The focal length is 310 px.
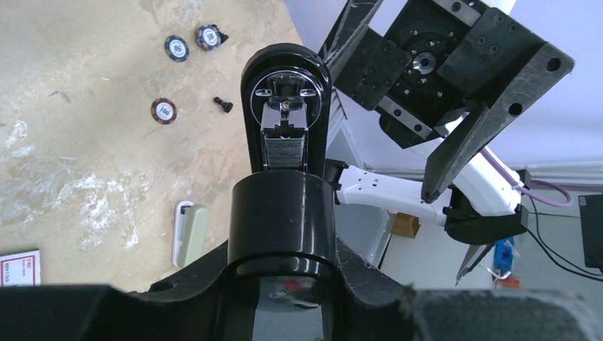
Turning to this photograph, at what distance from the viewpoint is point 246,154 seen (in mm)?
601

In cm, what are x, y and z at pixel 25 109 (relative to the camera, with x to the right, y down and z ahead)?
(-31.7, -7.2, 34.2)

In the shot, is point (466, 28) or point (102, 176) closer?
point (466, 28)

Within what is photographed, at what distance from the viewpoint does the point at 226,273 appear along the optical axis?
0.084 meters

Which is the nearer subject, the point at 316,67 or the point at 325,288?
the point at 325,288

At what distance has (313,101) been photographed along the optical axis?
0.118 metres

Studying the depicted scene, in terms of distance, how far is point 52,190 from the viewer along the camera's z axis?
36.3 cm

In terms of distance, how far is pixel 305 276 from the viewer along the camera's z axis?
88 mm

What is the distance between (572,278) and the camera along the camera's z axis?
2.433 meters

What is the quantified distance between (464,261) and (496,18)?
78.5 centimetres

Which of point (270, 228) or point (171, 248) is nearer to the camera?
point (270, 228)

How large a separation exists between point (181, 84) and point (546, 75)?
469 millimetres

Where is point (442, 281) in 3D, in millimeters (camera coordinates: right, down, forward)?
(1164, 927, 2593)

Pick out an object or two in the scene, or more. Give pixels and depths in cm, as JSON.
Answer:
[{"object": "stapler", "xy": [284, 207], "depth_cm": 9.6}]

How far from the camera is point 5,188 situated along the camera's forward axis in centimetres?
33.1

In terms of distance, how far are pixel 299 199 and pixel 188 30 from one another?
501mm

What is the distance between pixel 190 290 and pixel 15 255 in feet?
1.298

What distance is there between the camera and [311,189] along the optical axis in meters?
0.104
